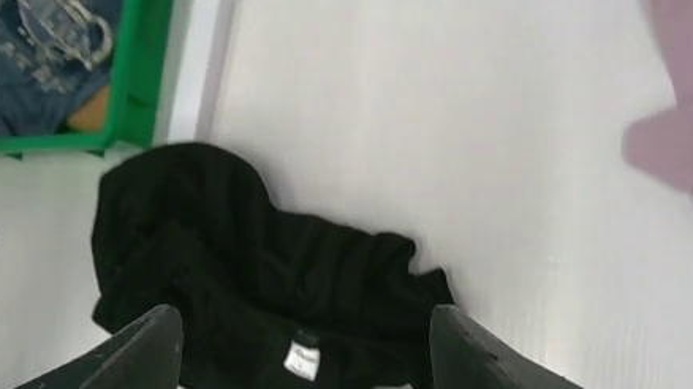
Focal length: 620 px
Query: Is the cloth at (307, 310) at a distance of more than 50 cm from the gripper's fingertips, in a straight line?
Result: No
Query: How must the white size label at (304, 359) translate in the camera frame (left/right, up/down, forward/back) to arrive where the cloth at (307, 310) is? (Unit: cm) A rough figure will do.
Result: right 0; up 3; forward 2
